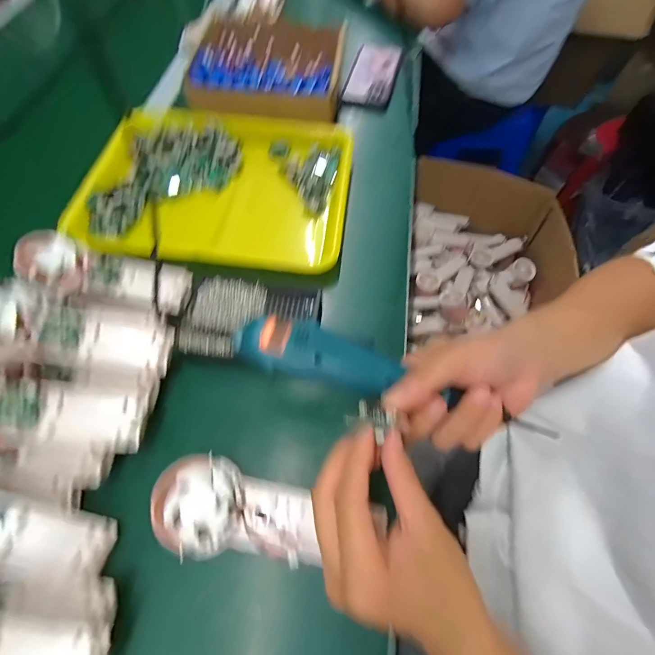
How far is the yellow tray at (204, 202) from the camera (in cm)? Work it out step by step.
Opposite edges: (66, 206), (344, 234)
Physical size ≈ 36.8 cm
Size in the image = √((344 − 66)² + (234 − 206)²) = 279 px
Focal length ≈ 340 px
Depth = focal length × physical size ÷ size in the image = 340 × 36.8 ÷ 279 = 44.8 cm
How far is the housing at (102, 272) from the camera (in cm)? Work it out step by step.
Opposite edges: (13, 250), (188, 299)
Physical size ≈ 19.5 cm
Size in the image = √((188 − 13)² + (299 − 250)²) = 182 px
Depth = focal length × physical size ÷ size in the image = 340 × 19.5 ÷ 182 = 36.4 cm
